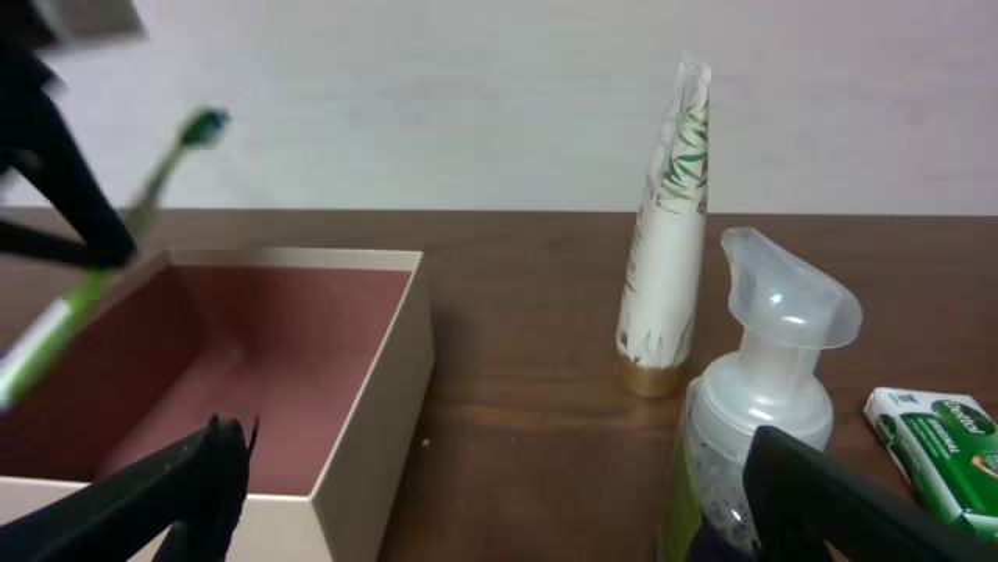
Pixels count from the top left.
the bottle seen at (757, 389) L/R	Right.
jaw tip to the toothpaste tube distance	30.4 cm.
